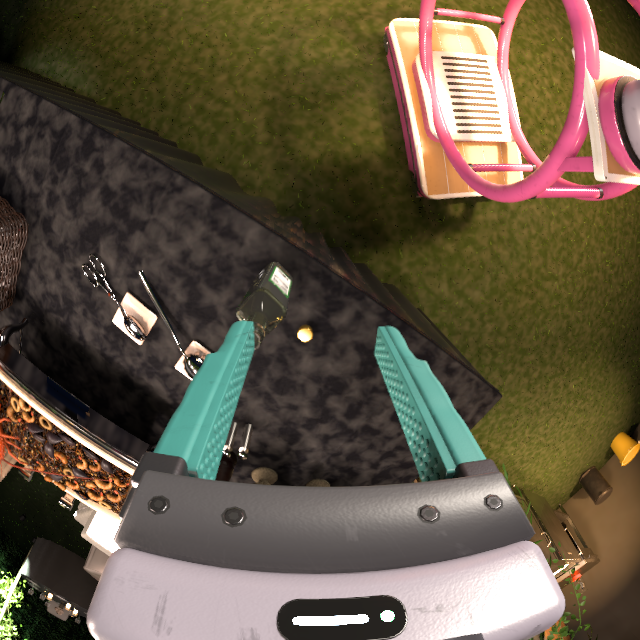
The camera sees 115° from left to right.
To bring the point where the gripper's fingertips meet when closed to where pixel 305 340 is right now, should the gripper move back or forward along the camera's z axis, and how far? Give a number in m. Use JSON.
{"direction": "forward", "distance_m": 0.501}

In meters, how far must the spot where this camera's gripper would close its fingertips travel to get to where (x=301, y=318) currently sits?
0.505

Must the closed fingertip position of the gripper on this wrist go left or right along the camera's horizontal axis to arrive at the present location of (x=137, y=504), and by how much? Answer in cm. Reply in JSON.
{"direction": "left", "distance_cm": 3.3}

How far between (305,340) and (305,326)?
0.030 metres

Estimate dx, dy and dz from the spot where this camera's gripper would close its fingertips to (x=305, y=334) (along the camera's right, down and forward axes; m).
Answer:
(-0.028, 0.021, 0.496)

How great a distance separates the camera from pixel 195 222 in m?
0.587

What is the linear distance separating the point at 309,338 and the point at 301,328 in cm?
2.7

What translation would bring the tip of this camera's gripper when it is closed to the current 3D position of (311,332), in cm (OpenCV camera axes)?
(-1.5, 1.6, 49.4)

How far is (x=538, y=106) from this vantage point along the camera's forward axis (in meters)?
1.088

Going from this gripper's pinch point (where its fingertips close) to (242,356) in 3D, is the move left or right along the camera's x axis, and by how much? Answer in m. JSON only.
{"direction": "left", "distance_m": 0.031}

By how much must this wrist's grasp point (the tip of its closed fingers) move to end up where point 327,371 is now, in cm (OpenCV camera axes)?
(2.0, 10.8, 55.4)

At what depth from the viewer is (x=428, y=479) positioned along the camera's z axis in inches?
3.31

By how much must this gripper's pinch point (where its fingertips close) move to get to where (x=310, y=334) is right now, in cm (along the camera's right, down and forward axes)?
(-1.7, 2.1, 49.6)

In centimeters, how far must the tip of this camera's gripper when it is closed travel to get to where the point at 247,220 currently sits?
49.0

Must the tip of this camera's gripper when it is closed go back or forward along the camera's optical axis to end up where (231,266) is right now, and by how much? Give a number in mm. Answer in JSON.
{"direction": "forward", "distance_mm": 456}

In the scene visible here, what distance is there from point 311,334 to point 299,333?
25 millimetres

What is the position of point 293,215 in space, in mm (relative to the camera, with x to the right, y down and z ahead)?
(-114, -448, 1310)

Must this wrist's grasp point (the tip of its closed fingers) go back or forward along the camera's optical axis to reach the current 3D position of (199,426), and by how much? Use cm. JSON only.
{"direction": "back", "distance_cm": 8.3}

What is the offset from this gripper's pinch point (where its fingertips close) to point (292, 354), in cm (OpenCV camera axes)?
(-5.9, 6.7, 53.5)

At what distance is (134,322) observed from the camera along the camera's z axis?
0.654 m
